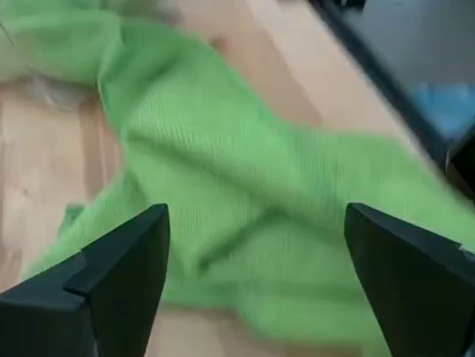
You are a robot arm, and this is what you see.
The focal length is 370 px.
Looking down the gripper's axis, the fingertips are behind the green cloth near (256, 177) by 2.8 centimeters.
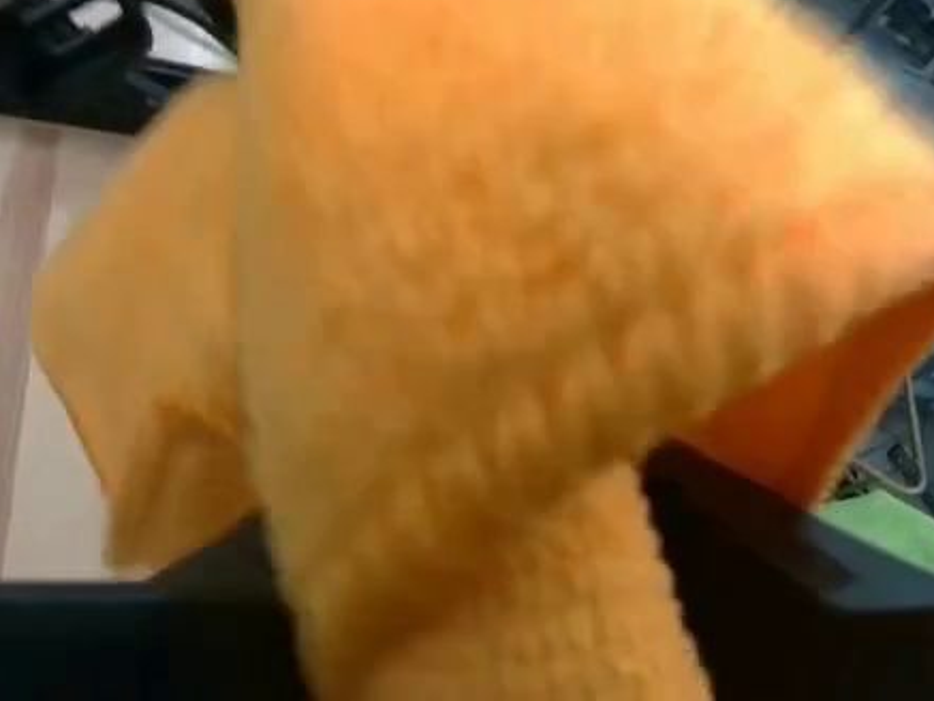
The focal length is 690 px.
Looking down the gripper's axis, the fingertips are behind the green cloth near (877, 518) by 26.5 centimeters.
